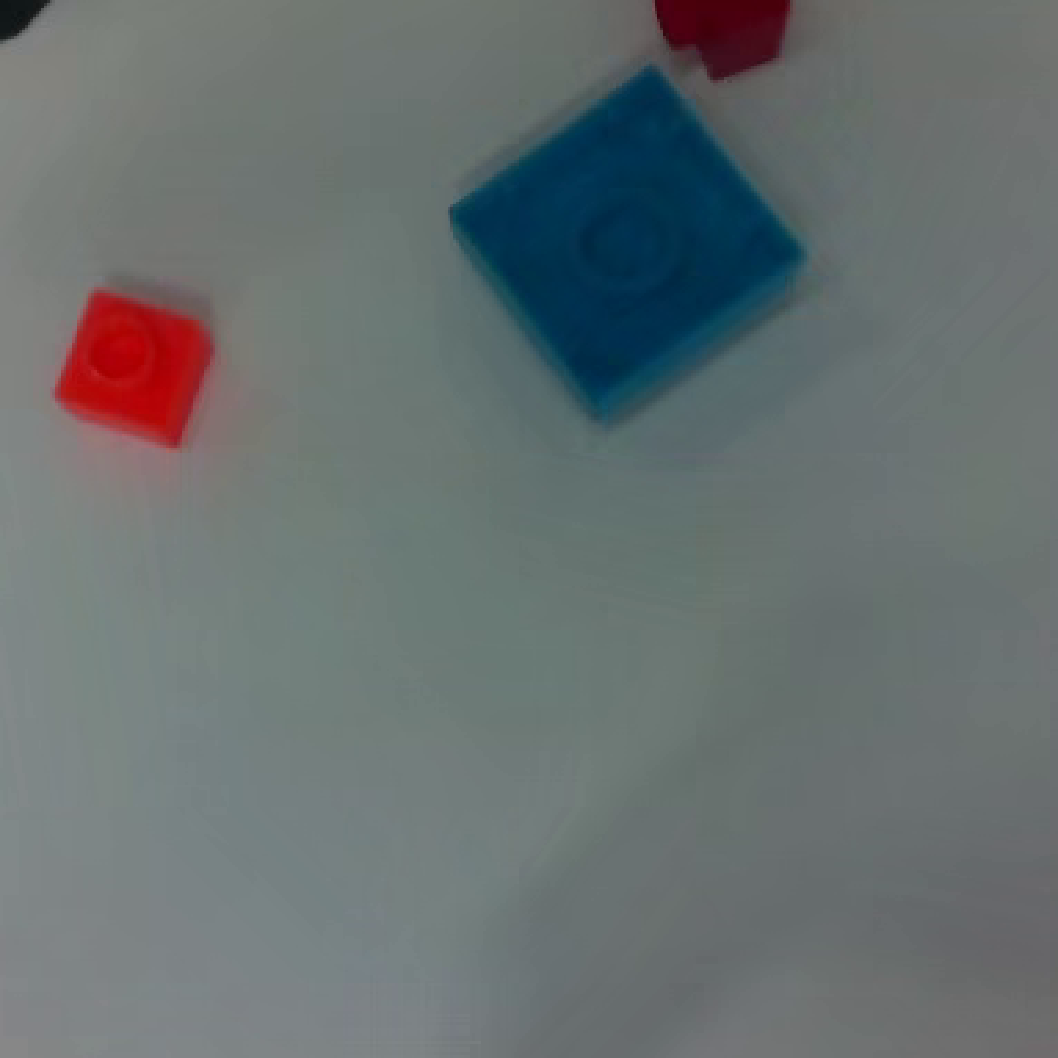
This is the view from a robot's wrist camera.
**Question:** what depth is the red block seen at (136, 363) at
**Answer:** roughly 22.0 cm

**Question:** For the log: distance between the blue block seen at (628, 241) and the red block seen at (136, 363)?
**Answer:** roughly 6.6 cm

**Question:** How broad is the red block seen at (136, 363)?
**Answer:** roughly 1.7 cm

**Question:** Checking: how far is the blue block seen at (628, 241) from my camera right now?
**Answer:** roughly 21.5 cm

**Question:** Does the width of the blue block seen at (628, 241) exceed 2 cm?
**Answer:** yep

